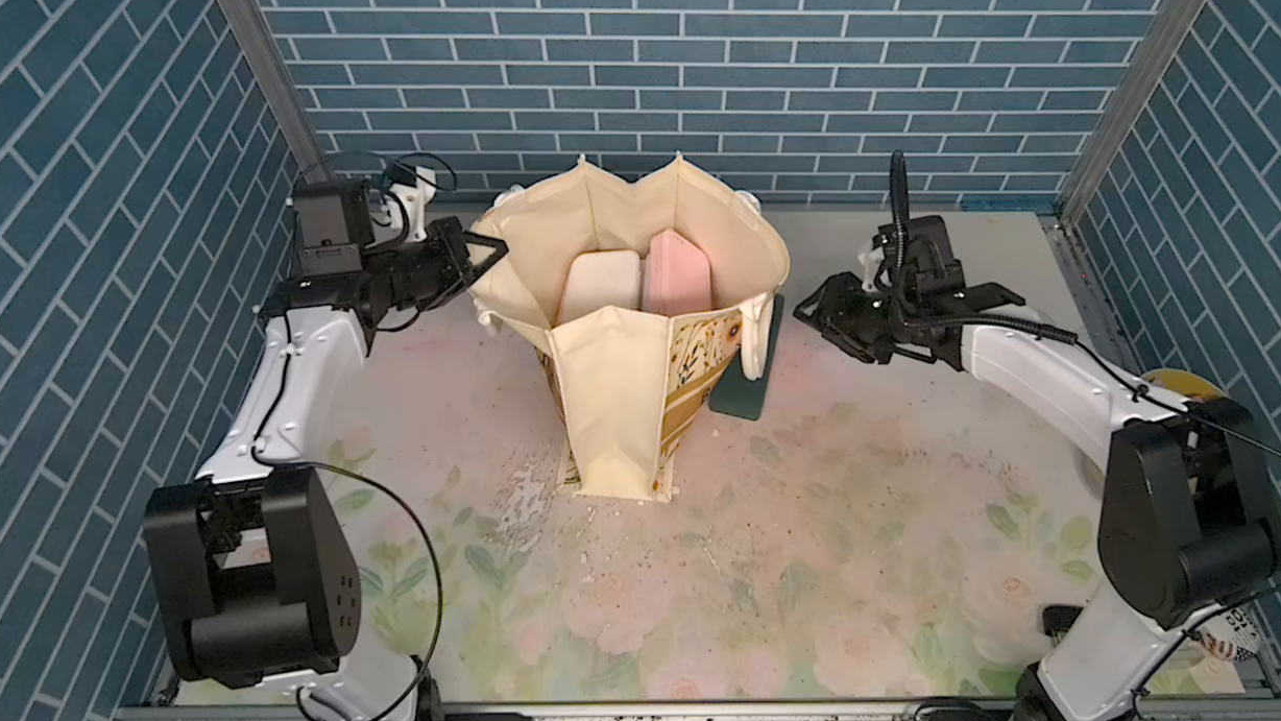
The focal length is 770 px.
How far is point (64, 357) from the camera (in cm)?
70.8
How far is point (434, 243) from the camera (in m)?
0.757
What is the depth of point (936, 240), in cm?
73.4
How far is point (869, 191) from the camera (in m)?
1.253
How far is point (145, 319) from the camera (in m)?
0.819
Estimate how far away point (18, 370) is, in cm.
65.4
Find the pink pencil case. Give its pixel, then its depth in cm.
(677, 271), 92.9 cm
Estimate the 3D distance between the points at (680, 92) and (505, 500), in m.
0.601
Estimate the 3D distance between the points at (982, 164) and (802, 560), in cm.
69.3
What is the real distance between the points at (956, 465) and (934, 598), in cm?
17.2
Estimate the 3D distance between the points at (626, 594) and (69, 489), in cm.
55.0
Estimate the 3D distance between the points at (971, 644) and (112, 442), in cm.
91.4
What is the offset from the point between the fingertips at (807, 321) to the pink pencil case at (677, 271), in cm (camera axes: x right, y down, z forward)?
-15.8, -6.1, -0.3
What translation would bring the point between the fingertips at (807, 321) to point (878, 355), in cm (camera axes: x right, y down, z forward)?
6.5, 3.2, -7.9
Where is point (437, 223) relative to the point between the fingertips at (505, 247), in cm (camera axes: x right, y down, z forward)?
-4.4, -2.0, -10.0
